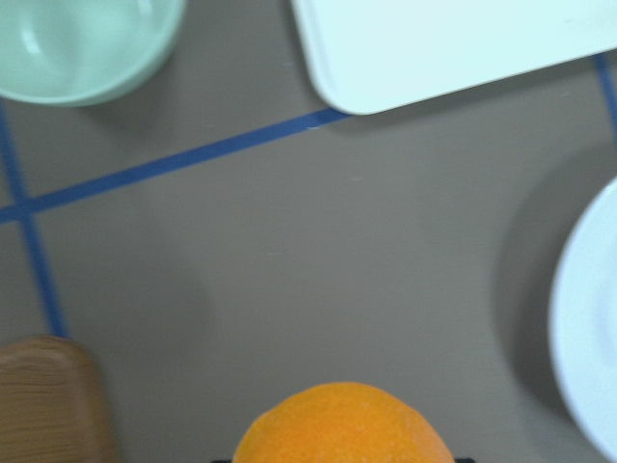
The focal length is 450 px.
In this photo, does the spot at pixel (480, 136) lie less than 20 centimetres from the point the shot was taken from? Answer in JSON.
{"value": false}
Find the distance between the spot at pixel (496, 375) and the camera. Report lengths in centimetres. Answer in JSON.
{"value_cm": 30.2}
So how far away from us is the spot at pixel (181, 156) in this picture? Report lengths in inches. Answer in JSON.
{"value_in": 11.5}
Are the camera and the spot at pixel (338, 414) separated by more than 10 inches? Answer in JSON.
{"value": false}
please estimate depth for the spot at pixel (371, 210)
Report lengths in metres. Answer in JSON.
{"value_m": 0.299}
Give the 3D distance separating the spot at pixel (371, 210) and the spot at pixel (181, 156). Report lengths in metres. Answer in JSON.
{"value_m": 0.130}
